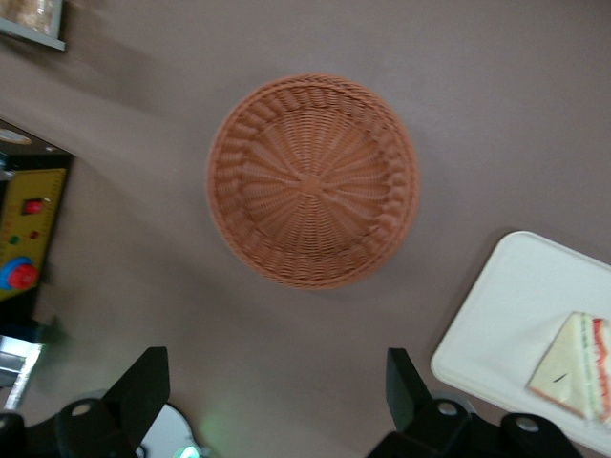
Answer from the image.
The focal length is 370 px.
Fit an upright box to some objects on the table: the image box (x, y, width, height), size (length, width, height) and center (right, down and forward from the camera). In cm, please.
- brown wicker basket: [207, 74, 212, 215]; [28.1, 28.1, 6.0]; [0.7, -6.1, 53.0] cm

